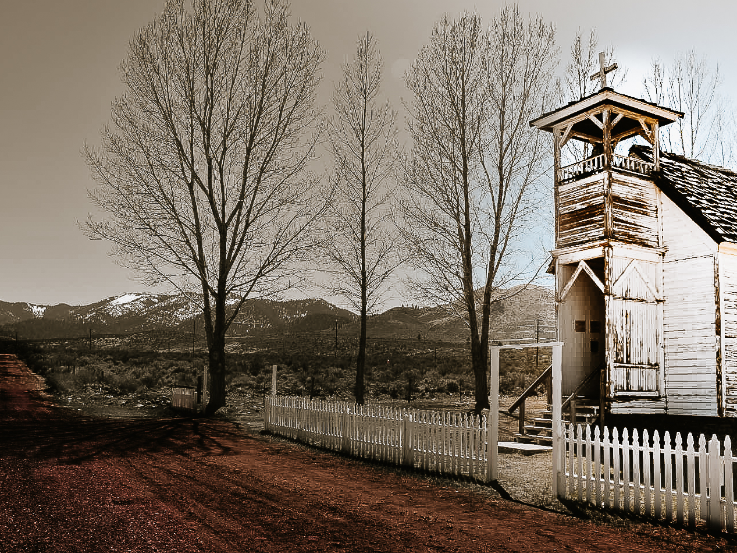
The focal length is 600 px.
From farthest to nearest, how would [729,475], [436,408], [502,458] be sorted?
[436,408], [502,458], [729,475]

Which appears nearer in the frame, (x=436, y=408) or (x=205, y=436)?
(x=205, y=436)

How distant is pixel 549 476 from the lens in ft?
37.3

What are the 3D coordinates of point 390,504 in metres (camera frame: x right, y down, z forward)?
(0.33, 3.35, 8.69)

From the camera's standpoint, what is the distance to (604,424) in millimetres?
14167

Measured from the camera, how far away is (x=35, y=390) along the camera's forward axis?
30369 millimetres

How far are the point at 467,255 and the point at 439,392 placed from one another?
1466 cm

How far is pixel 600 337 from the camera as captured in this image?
58.9ft

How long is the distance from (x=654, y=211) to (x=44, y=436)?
54.4 ft

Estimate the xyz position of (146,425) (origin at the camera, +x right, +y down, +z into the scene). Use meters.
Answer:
(-6.78, 4.56, 18.38)

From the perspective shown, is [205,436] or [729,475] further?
[205,436]

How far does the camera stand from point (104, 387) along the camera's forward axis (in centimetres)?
3390

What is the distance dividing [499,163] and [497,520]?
17888mm

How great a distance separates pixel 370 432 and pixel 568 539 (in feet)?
22.3

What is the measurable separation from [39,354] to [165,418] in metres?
51.6

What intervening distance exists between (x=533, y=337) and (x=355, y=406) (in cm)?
452

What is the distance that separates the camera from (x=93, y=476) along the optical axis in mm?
9970

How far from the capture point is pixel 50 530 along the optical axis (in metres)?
6.78

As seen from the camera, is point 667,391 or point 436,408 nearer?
point 667,391

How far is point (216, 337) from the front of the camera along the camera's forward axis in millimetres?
23990

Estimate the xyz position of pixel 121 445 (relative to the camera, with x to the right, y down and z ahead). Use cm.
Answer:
(-567, 387, 1379)

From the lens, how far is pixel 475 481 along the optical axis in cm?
1066

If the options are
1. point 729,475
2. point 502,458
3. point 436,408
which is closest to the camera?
point 729,475
